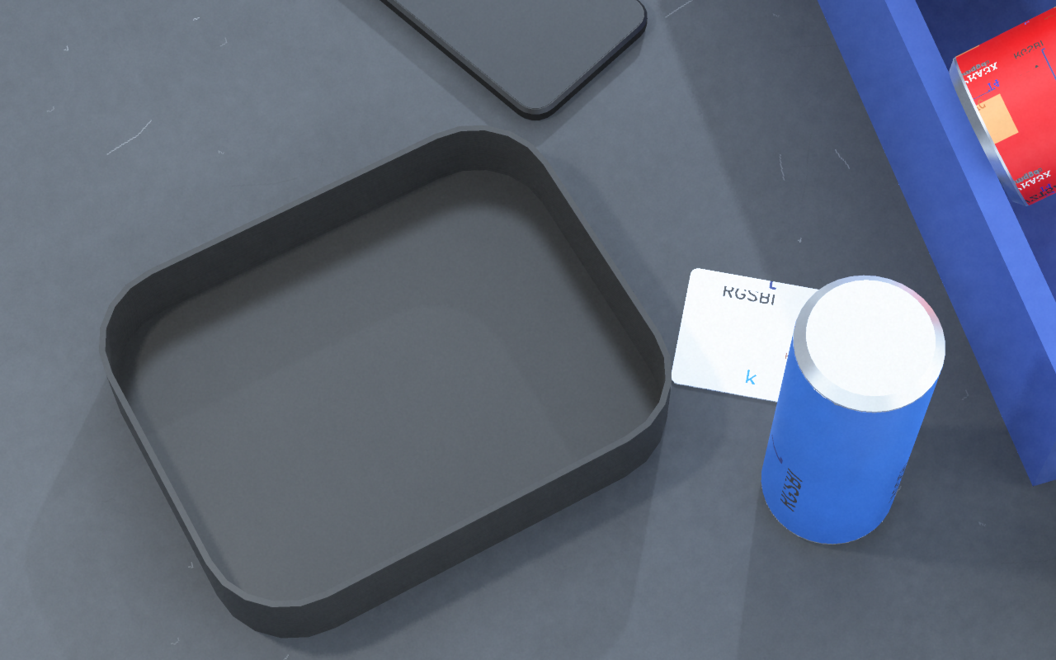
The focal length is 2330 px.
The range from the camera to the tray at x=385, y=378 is 94.6 centimetres.
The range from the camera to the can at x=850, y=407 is 80.1 centimetres.
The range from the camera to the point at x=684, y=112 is 100.6 centimetres.
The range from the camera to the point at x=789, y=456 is 86.5 centimetres.
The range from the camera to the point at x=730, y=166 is 99.4 centimetres.
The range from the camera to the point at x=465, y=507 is 92.1 centimetres.
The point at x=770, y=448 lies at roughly 88.8 centimetres from the camera.
